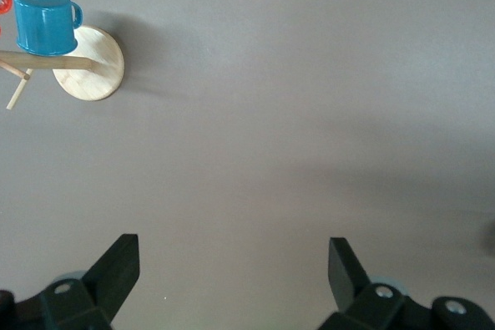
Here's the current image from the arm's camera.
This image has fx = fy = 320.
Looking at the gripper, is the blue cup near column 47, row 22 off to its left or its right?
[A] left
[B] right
[A] left
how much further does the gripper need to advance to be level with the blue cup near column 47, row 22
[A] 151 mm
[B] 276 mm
[B] 276 mm
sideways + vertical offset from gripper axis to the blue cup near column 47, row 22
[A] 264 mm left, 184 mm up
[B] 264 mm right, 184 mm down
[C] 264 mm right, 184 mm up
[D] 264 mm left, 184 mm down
[A] 264 mm left, 184 mm up
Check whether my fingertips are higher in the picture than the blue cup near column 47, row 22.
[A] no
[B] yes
[A] no
